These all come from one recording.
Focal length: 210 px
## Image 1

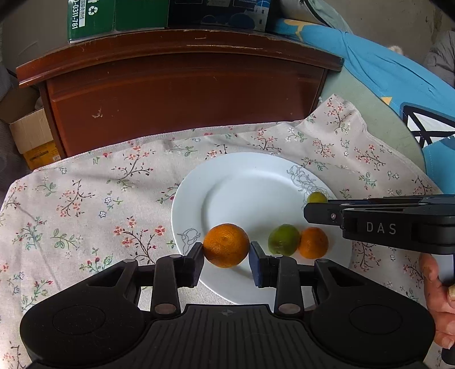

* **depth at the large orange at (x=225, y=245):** 5 inches
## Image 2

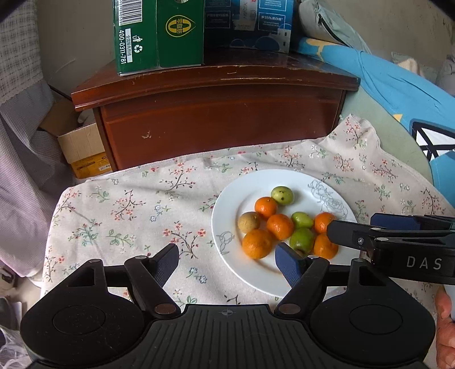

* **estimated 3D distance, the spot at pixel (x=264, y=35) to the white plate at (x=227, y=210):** 17 inches
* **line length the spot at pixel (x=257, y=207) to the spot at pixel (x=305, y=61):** 13 inches
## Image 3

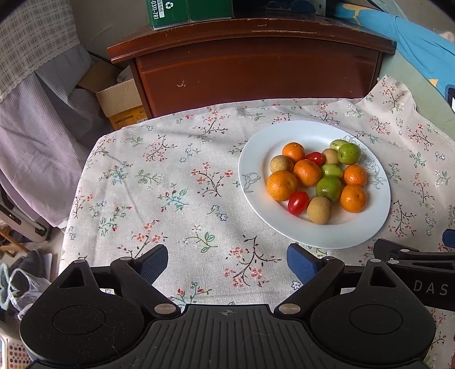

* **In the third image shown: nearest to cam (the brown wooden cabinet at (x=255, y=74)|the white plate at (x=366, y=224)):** the white plate
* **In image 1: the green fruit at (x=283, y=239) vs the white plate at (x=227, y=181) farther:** the white plate
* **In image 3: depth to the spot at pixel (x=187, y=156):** 12 inches
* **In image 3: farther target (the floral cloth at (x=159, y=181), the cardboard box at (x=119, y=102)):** the cardboard box
